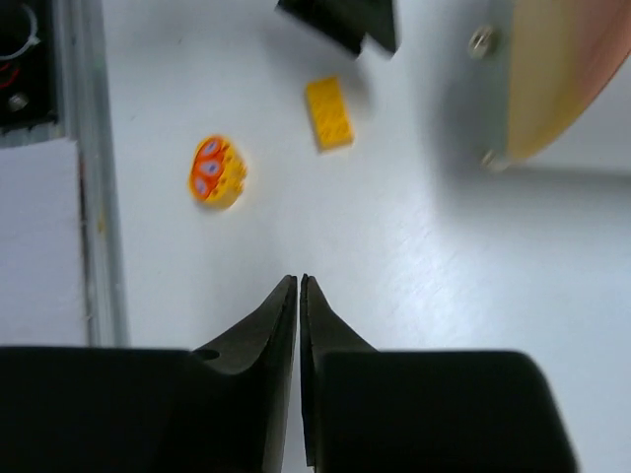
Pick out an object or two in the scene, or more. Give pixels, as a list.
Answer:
- cabinet (299,279)

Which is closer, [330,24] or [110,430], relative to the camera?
[110,430]

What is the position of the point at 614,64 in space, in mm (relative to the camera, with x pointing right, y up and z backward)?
(126, 75, -162)

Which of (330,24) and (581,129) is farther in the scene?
(330,24)

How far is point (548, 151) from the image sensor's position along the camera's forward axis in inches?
8.99

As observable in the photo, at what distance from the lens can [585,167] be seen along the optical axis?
0.25 m

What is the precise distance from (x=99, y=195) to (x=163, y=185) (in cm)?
7.3

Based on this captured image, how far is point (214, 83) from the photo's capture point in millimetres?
395

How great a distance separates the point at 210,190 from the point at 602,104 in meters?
0.28

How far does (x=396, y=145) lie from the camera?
36.4 cm

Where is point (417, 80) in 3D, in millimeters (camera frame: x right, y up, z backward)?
(99, 157, -372)

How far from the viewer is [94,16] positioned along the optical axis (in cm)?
42.8

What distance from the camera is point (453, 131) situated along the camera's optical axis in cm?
36.1

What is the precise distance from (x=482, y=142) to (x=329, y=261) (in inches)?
7.08

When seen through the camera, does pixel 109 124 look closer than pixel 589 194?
No

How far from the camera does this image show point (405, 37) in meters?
0.38

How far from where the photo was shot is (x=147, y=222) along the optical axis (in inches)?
14.98

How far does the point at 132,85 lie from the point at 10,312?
0.26 metres
